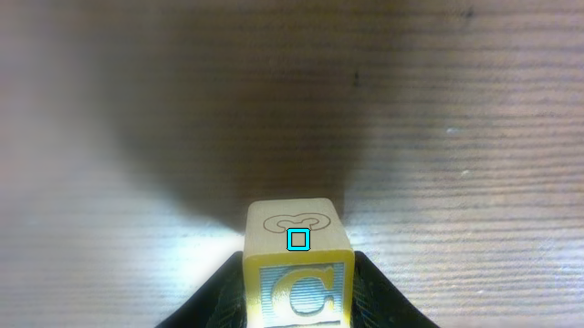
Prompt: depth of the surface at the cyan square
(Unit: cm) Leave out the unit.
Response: 8.0

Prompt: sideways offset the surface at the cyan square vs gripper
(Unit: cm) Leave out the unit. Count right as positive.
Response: +0.2

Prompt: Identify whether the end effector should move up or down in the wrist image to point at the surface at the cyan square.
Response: up

